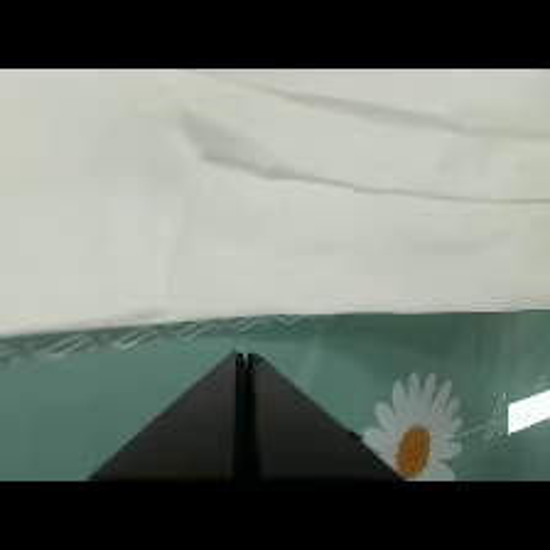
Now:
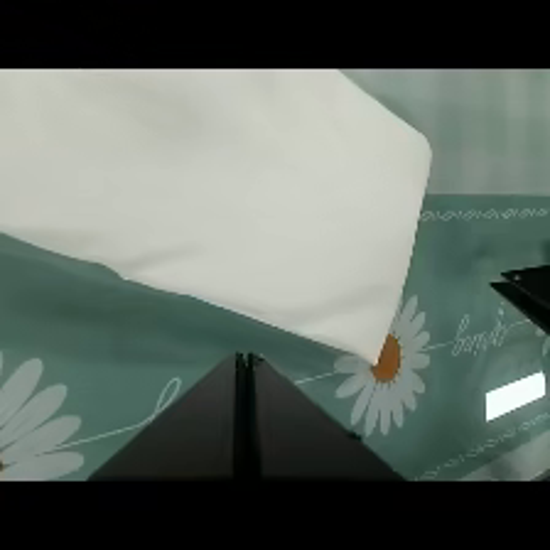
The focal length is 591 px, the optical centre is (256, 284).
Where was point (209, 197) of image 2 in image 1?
[233, 296]
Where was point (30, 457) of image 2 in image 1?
out of view
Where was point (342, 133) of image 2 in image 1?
[378, 214]
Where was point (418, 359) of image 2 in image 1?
[450, 449]
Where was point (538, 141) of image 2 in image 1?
out of view
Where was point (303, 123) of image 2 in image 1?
[337, 207]
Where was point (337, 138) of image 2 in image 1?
[373, 220]
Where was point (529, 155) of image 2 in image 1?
out of view
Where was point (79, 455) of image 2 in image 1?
out of view
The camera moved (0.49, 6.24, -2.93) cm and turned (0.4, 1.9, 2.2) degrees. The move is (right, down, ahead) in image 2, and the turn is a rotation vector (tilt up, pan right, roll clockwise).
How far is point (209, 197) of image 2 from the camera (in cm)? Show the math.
Match in image 1: (233, 296)
Lens distortion: small
Without the rotation = (233, 296) rotated by (-0.4, -1.9, -2.2) degrees = (214, 301)
Parallax in y = 301 − 197 = 104 px
Pixels from centre = 301 − 284 = 17 px
Depth = (focal length × move down − pixels from centre × move ahead) / parallax = (591 × 6.24 − 17 × (-2.93)) / 104 = (3687.84 − (-49.81)) / 104 = 3737.65 / 104 = 35.9 cm
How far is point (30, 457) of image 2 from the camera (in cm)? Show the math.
Match in image 1: out of view, so can't triangulate
Depth ≈ 29.0 cm
